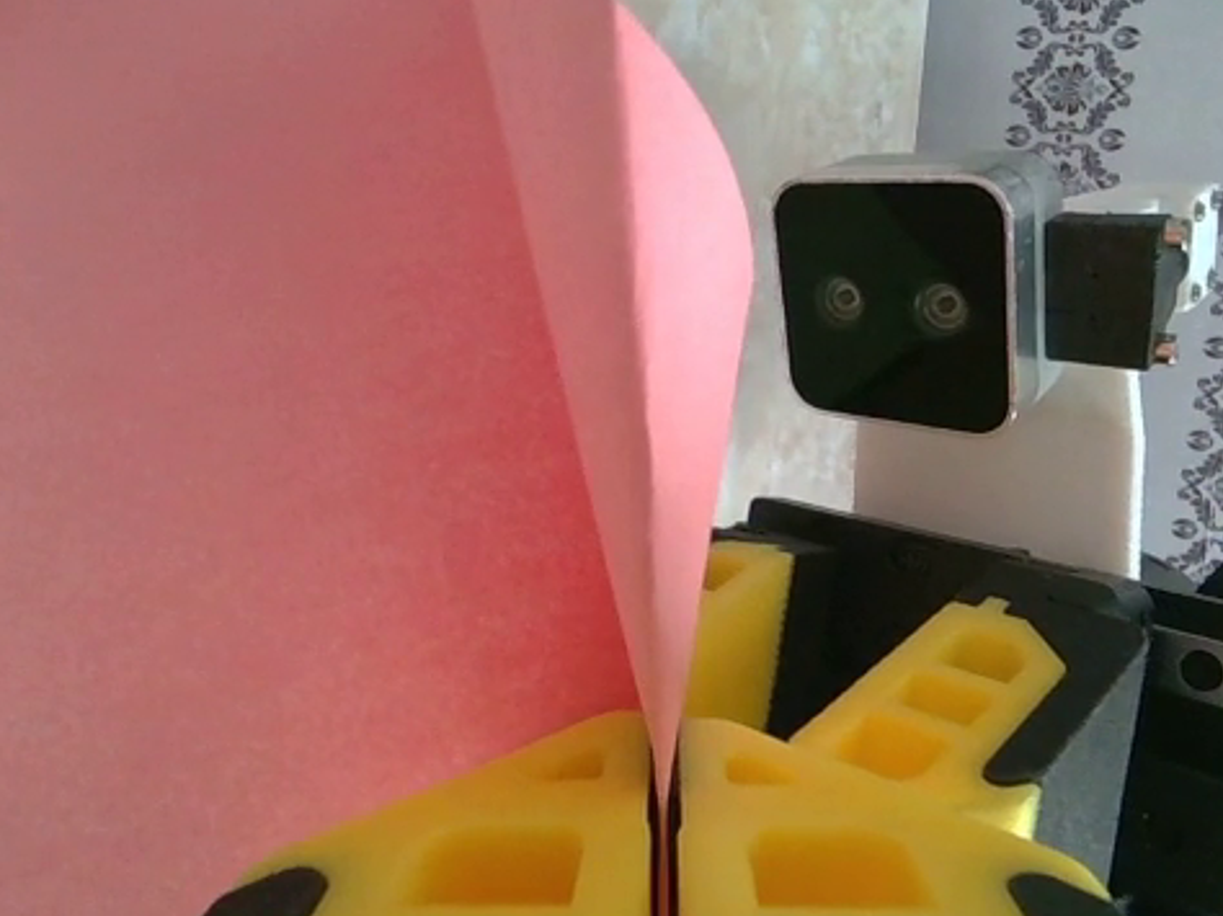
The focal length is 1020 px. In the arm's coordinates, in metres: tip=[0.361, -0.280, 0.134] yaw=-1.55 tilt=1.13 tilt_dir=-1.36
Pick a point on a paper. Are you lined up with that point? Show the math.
Paper: at (225, 553)
Going straight down, the gripper lands at: (7, 559)
Gap right in the picture ≈ 0.021 m
Gap up in the picture ≈ -0.004 m
Picture right, in the arm's axes = (cos(yaw), sin(yaw)) = (cos(-1.55), sin(-1.55)) = (0.021, -1.000)
Picture up, in the arm's axes = (-sin(yaw), cos(yaw)) = (1.000, 0.021)
Move = gap right × picture right + gap up × picture up = 0.021 × (0.021, -1.000) + (-0.004) × (1.000, 0.021) = (-0.004, -0.021) m
Target = tip + move = (0.361, -0.280) + (-0.004, -0.021) = (0.357, -0.301) m
Distance to move = √((-0.004)² + (-0.021)²) = 0.021 m
Lined up (within 0.02 m)? 0.021 ≥ 0.02, so no
